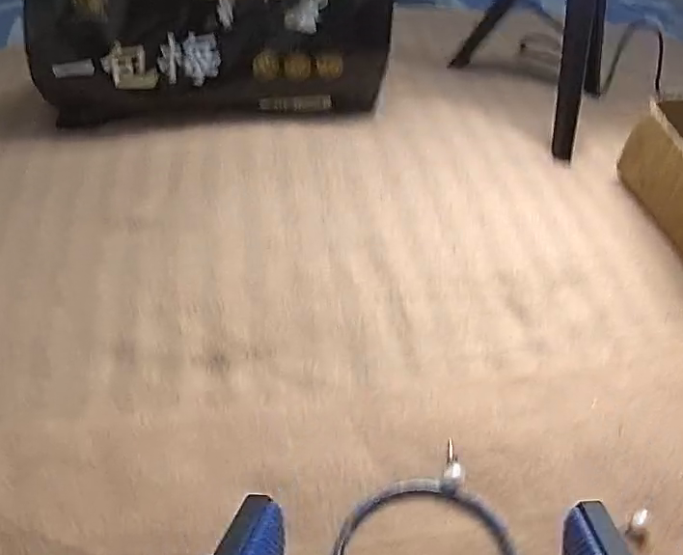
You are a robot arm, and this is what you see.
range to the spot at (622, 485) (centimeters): 22.5
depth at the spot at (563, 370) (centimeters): 26.5
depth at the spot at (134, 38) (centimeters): 34.0
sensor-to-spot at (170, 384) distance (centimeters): 25.0
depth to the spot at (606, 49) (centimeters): 52.9
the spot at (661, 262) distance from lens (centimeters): 32.2
